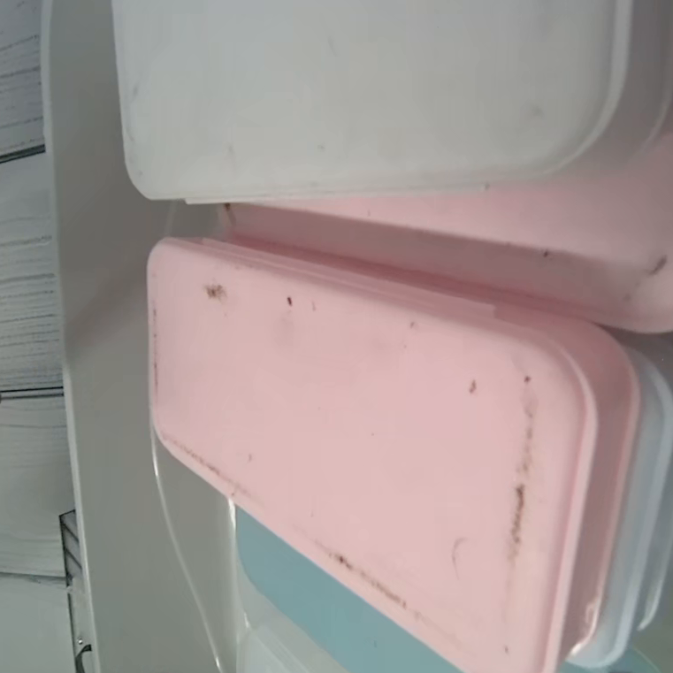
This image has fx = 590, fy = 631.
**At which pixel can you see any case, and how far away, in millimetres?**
[385, 451], 168mm

